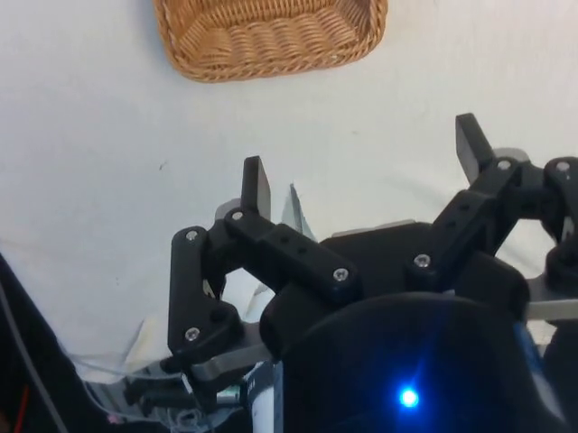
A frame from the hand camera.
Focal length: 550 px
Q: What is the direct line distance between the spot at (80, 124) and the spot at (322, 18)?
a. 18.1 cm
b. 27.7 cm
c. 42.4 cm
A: b.
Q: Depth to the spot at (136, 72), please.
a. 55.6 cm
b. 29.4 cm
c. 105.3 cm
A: a.
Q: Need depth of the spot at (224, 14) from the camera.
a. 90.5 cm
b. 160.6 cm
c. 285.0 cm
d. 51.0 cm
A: d.
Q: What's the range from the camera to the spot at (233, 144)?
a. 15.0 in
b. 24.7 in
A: b.
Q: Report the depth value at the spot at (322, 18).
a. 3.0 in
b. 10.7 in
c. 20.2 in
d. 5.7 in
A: c.
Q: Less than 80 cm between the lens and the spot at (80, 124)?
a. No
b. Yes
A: b.
